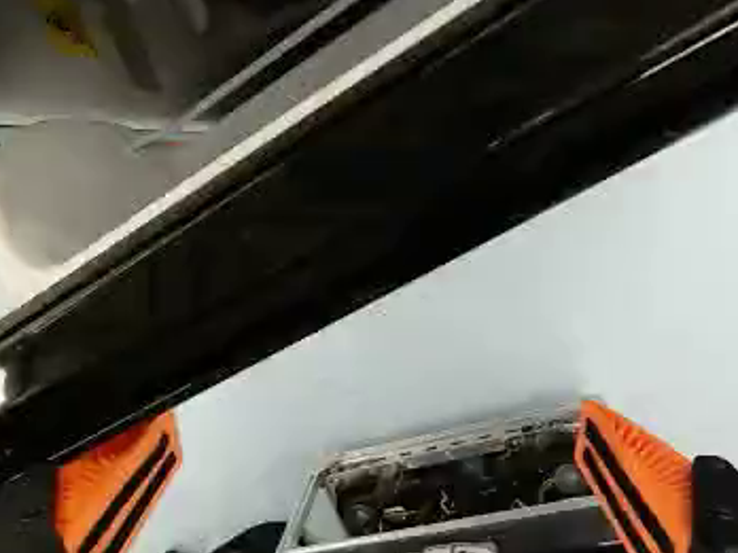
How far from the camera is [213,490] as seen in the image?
1096 millimetres

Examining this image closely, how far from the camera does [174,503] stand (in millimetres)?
1122

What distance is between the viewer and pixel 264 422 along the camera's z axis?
103.4 cm

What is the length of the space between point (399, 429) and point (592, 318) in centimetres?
41.2

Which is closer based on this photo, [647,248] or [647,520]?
[647,520]

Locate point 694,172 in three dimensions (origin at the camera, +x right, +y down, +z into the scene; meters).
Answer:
(0.513, -0.162, 0.801)

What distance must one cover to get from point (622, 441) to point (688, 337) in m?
0.856

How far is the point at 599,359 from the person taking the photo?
2.917 feet

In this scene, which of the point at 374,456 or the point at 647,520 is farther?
the point at 374,456

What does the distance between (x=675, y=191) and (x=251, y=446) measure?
0.918 m

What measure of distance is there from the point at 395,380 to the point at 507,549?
37.6 centimetres

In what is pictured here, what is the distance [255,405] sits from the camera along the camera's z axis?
1.028 meters

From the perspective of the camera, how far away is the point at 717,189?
802 mm

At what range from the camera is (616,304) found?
86.4 centimetres

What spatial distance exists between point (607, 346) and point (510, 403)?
200mm

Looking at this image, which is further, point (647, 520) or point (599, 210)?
point (599, 210)

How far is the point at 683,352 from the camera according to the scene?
2.836 ft

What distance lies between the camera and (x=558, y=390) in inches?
35.92

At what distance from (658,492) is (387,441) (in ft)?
2.970

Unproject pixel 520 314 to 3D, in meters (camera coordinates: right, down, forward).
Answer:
(0.269, 0.069, 0.893)

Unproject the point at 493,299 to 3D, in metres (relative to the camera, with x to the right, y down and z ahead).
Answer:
(0.221, 0.043, 0.896)
